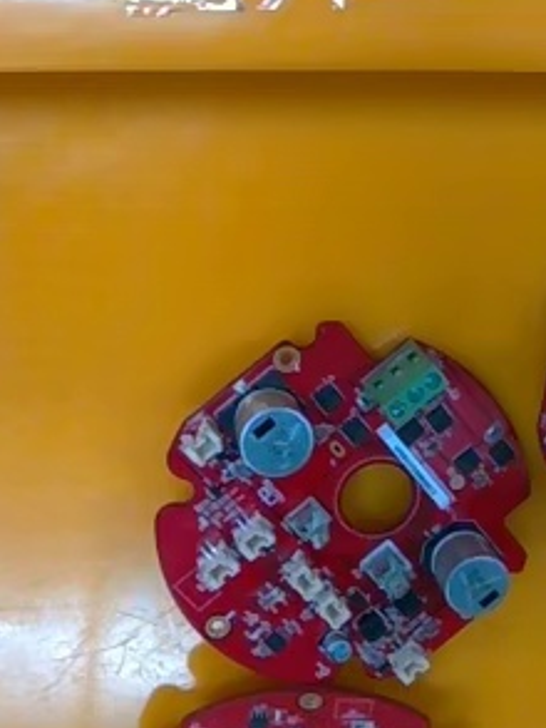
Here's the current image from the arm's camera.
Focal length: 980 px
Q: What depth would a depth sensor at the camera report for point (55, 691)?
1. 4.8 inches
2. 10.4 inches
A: 2
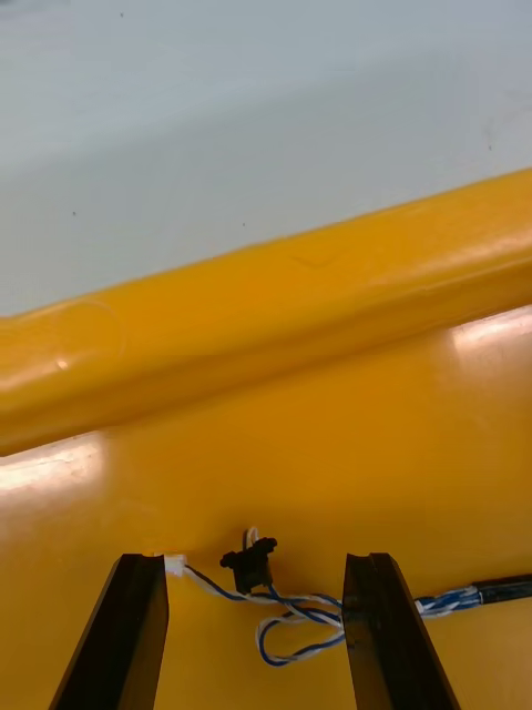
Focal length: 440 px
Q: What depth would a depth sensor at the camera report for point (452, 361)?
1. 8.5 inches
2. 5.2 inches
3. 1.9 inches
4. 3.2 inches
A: 2
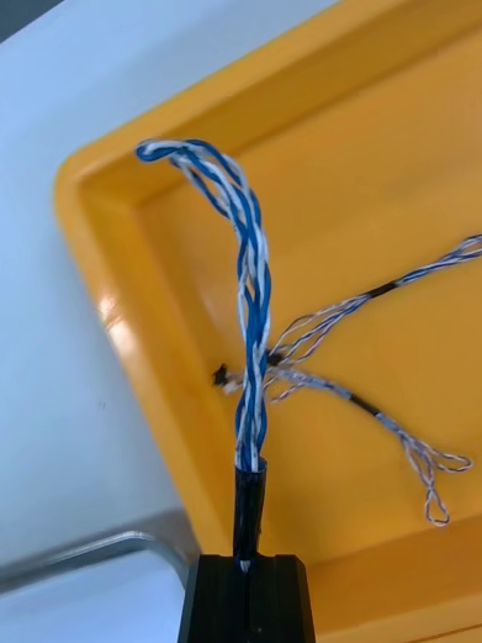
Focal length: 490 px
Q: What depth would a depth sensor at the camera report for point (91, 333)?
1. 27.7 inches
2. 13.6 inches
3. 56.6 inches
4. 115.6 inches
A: 2
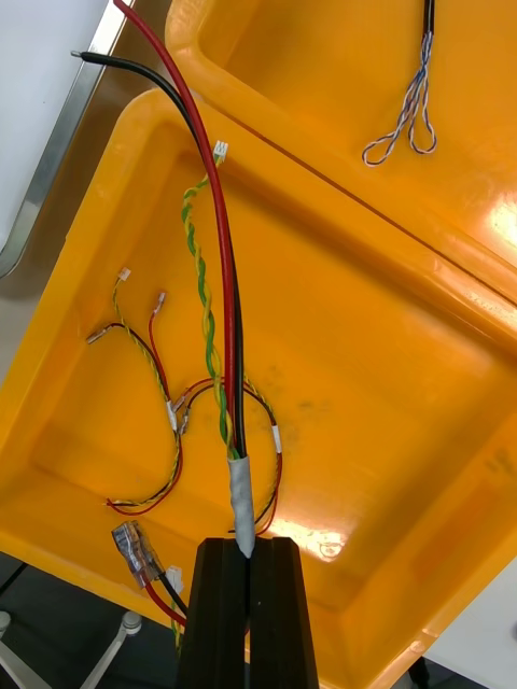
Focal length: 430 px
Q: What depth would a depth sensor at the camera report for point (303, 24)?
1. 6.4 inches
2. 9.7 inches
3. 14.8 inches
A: 2
